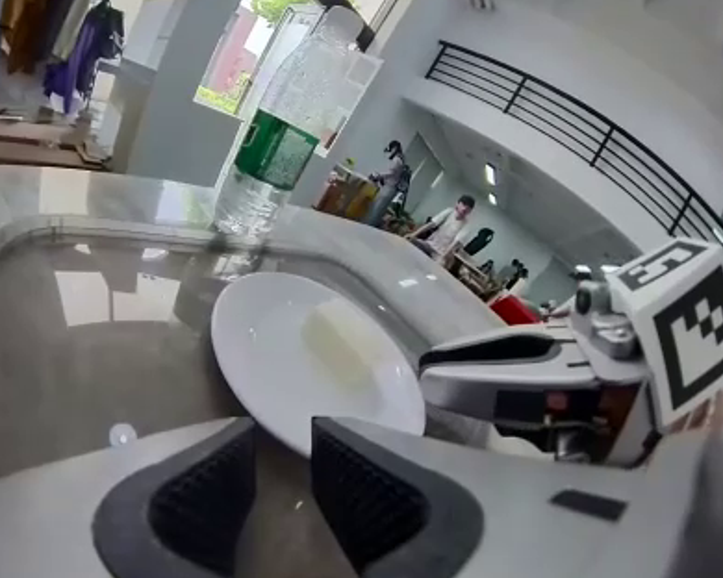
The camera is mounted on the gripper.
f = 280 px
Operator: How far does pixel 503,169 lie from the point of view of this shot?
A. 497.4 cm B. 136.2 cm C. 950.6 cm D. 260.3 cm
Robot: A
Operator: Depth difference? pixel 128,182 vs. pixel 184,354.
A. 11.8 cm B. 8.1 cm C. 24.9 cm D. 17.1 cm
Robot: B
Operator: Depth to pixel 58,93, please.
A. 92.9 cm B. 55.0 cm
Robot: A
